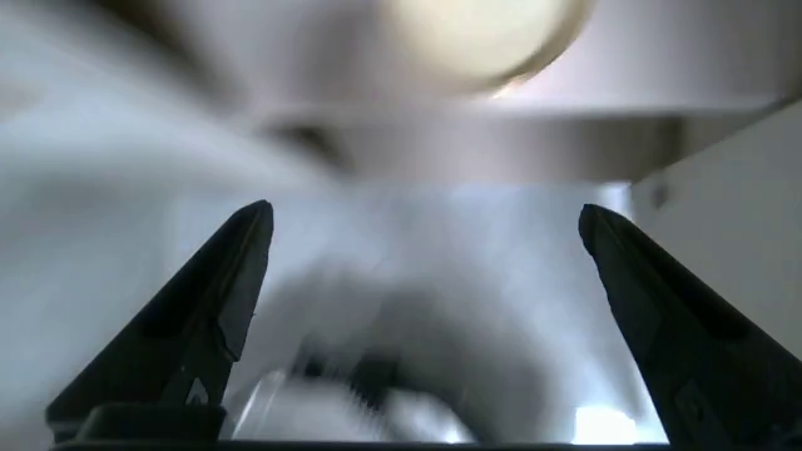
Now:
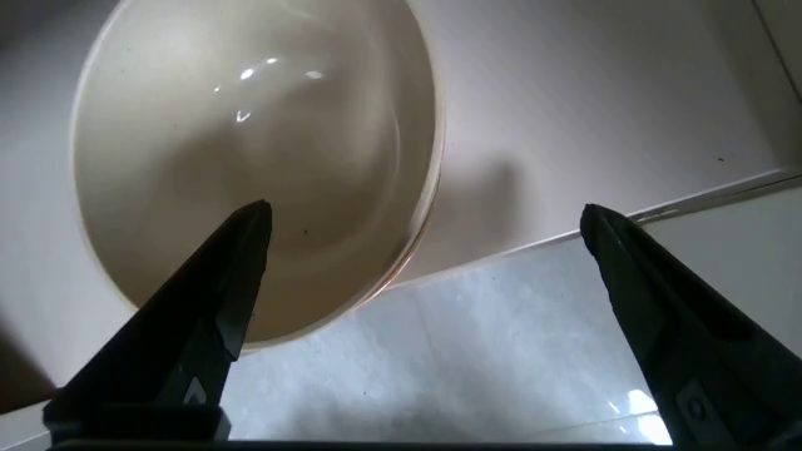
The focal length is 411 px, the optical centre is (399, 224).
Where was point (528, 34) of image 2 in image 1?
out of view
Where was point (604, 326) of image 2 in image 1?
[583, 274]
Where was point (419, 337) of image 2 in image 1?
[433, 238]
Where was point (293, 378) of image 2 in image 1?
[316, 238]
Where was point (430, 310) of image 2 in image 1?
[450, 219]
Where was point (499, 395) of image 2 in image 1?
[481, 301]
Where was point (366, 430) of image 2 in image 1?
[363, 297]
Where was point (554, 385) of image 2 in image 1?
[527, 307]
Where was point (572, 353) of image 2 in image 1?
[550, 287]
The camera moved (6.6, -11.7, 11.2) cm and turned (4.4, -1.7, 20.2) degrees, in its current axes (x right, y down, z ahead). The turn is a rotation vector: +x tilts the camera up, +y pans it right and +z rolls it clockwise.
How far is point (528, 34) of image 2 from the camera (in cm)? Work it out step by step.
In image 1: out of view, so can't triangulate
Depth ≈ 20.2 cm
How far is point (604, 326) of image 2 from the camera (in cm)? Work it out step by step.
In image 1: (583, 274)
Lens distortion: small
With the camera's turn undone = (583, 274) rotated by (-4.4, 1.7, -20.2) degrees = (610, 236)
Disparity in y = 236 - 326 = -90 px
Pixels from centre = 236 - 224 = 12 px
Depth = (focal length * move down - pixels from centre * move ahead) / disparity = (411 * (-11.7) - 12 * 11.2) / (-90) = (-4808.7 - 134.4) / (-90) = -4943.1 / (-90) = 54.9 cm
